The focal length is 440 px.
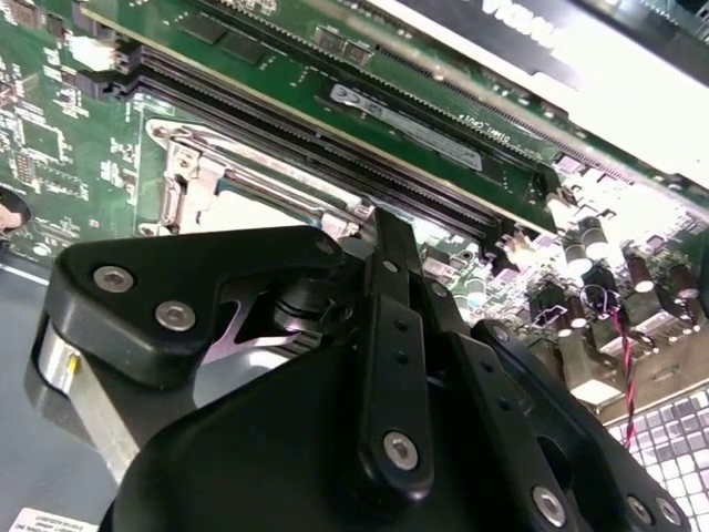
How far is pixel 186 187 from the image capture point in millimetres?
172

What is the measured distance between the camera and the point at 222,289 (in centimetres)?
8.4

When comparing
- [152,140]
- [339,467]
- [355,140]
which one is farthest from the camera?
[152,140]

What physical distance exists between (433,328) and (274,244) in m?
0.043

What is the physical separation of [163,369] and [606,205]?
0.488 ft

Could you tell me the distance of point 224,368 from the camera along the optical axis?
0.245m

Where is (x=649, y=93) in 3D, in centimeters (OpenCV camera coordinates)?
(4.0, -2.3, 5.9)

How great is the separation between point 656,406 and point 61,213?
10.41 inches

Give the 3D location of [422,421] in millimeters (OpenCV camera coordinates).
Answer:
(11, 25, 69)

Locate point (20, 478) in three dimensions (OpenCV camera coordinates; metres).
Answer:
(-0.136, 0.088, 0.178)

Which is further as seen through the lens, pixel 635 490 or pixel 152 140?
pixel 152 140

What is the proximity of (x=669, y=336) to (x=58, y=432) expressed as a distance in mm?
259

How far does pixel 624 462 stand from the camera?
0.086 m

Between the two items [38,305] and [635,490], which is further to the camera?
[38,305]

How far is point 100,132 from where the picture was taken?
16.4 centimetres

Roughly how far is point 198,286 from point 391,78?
89 millimetres

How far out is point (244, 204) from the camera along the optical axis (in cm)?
16.8

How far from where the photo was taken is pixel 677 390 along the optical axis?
0.160m

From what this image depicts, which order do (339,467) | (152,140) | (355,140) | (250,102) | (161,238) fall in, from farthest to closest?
(152,140) > (250,102) > (355,140) > (161,238) > (339,467)

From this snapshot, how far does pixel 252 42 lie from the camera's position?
4.67 inches

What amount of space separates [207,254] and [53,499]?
0.534ft

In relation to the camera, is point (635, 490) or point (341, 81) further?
point (341, 81)

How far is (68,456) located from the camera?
18.9 cm
